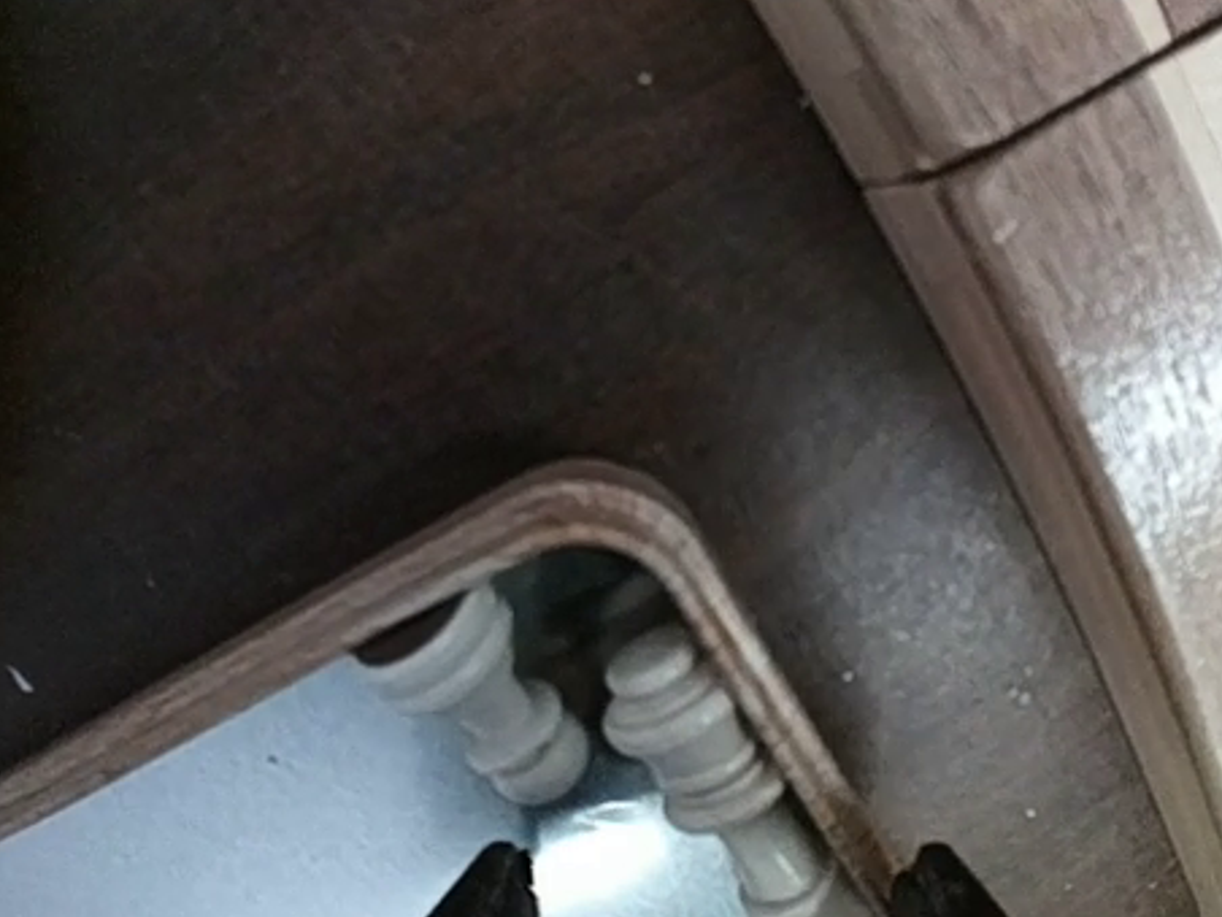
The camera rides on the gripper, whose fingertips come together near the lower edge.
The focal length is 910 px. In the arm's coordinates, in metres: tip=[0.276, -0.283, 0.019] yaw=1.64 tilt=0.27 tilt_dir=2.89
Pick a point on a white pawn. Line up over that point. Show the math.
White pawn: pixel (671, 718)
Spot straight below the gripper: (715, 890)
Offset right in the picture: about -0.005 m
Offset up in the picture: about 0.024 m
Picture right, in the arm's axes = (cos(yaw), sin(yaw)) = (cos(1.64), sin(1.64)) = (-0.069, 0.998)
Picture up, in the arm's axes = (-sin(yaw), cos(yaw)) = (-0.998, -0.069)
Move = offset right * picture right + offset up * picture up = -0.005 * (-0.069, 0.998) + 0.024 * (-0.998, -0.069) = (-0.024, -0.007) m
Goal = tip + move = (0.276, -0.283) + (-0.024, -0.007) = (0.252, -0.290) m
Length of the move = sqrt((-0.024)^2 + (-0.007)^2) = 0.025 m
Lined up already (within 0.02 m)? 0.025 >= 0.02, so no
